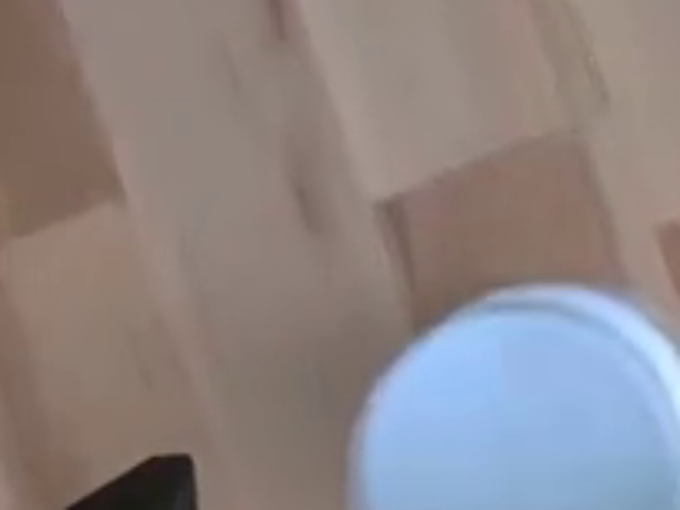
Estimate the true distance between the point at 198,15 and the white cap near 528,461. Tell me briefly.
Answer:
Straight line: 4.7 inches.
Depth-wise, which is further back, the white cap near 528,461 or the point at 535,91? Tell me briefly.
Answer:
That would be the point at 535,91.
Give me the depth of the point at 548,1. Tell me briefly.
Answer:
7.2 inches or so.
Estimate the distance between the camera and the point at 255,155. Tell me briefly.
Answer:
The depth is 7.8 inches.
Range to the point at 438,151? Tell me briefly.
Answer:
Depth: 7.4 inches.
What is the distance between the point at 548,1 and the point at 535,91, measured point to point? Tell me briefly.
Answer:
0.6 inches or so.
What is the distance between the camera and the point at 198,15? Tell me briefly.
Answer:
It's 7.9 inches away.
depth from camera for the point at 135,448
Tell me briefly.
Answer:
8.1 inches or so.
